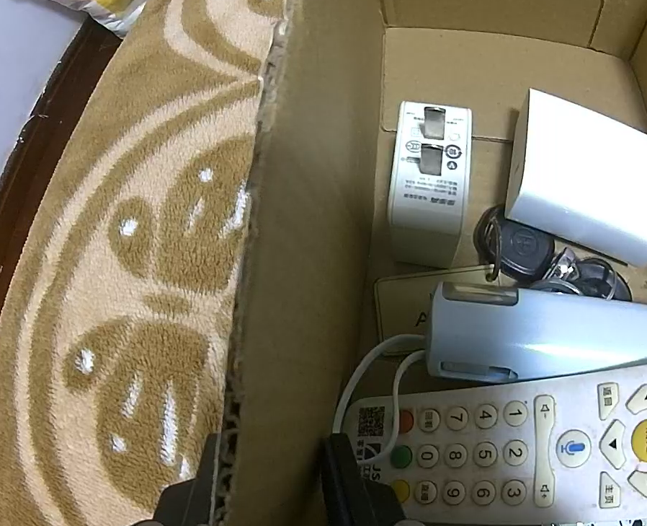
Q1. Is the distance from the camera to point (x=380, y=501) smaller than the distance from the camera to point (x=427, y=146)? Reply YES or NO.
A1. YES.

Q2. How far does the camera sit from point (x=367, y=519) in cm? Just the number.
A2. 7.6

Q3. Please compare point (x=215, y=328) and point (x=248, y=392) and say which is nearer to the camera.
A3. point (x=248, y=392)

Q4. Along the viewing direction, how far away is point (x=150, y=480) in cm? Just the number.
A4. 18.2

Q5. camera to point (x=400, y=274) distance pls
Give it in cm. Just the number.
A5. 16.9

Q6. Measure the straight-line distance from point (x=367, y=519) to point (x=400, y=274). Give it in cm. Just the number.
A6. 10.5

